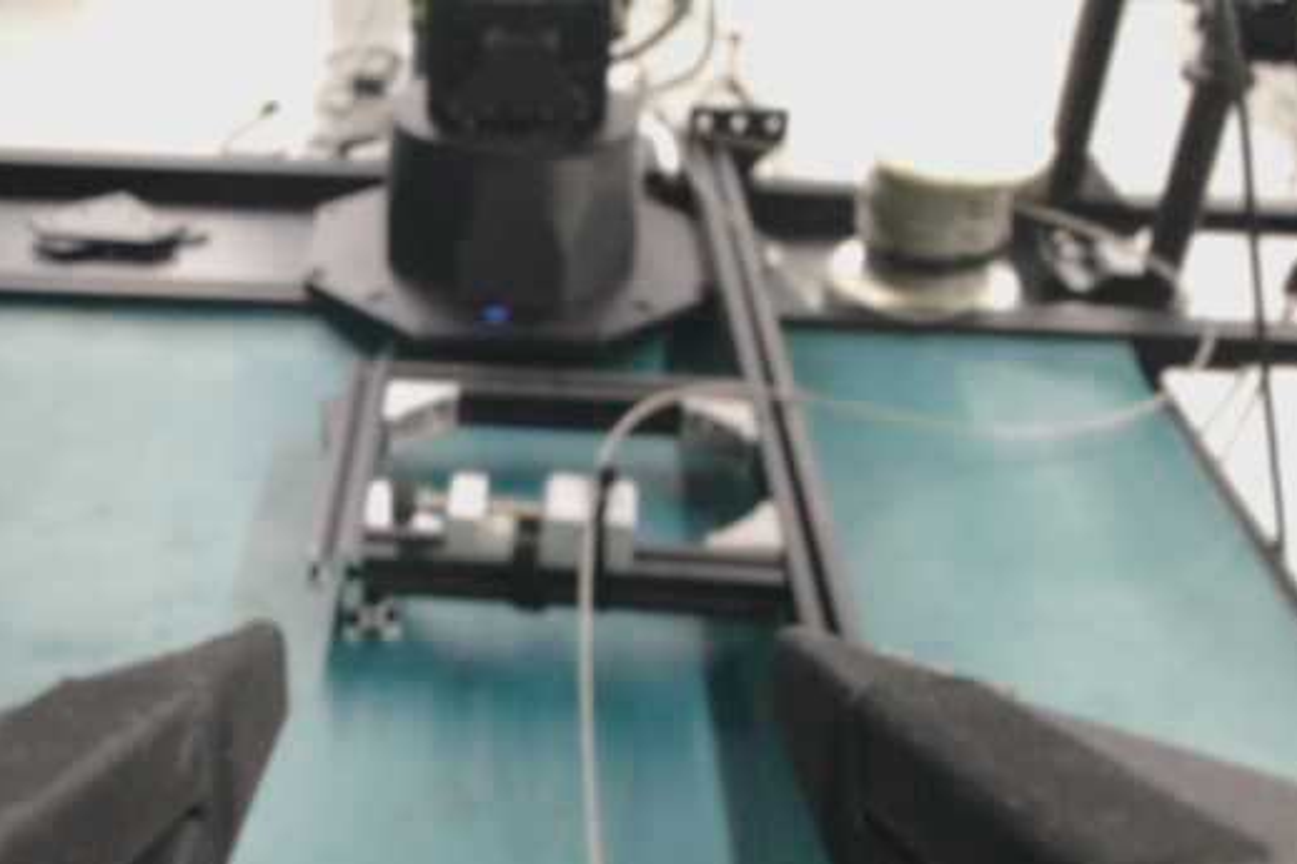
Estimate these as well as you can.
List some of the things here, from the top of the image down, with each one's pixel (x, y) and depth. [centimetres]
- beige tape roll: [912, 214], 81.6 cm
- white clamp block: [414, 409], 66.2 cm
- white clamp block: [709, 421], 66.9 cm
- white cable: [1057, 432], 72.0 cm
- white clamp block: [567, 509], 55.7 cm
- white clamp block: [379, 517], 57.6 cm
- white clamp block: [474, 529], 56.0 cm
- white clamp block: [757, 537], 58.5 cm
- black aluminum frame: [662, 577], 56.2 cm

